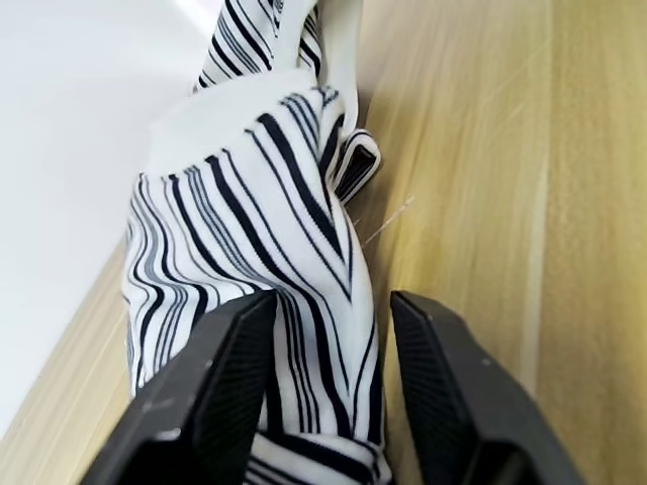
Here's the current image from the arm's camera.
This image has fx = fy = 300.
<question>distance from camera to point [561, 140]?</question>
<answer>Approx. 9.2 cm.</answer>
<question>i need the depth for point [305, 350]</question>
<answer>Approx. 9.9 cm.</answer>
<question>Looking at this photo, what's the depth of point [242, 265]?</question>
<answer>Approx. 11.3 cm.</answer>
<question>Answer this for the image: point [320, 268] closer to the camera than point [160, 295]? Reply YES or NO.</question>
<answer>YES.</answer>
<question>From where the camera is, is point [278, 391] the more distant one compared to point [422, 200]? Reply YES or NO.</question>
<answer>NO.</answer>
